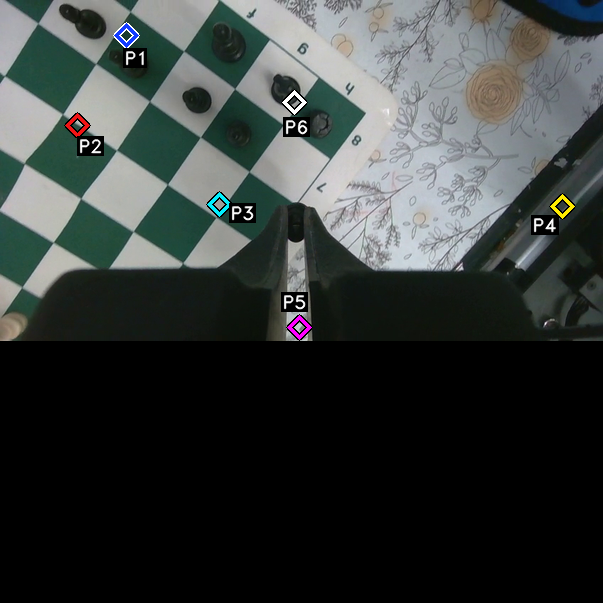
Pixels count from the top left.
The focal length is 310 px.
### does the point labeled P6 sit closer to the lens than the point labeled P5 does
yes

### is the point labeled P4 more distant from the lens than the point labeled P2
yes

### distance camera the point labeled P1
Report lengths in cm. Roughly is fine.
18 centimetres

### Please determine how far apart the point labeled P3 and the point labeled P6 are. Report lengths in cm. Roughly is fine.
8 centimetres

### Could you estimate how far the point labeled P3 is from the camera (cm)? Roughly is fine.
20 centimetres

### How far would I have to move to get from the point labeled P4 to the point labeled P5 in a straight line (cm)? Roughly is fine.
21 centimetres

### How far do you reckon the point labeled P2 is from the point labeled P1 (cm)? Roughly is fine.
6 centimetres

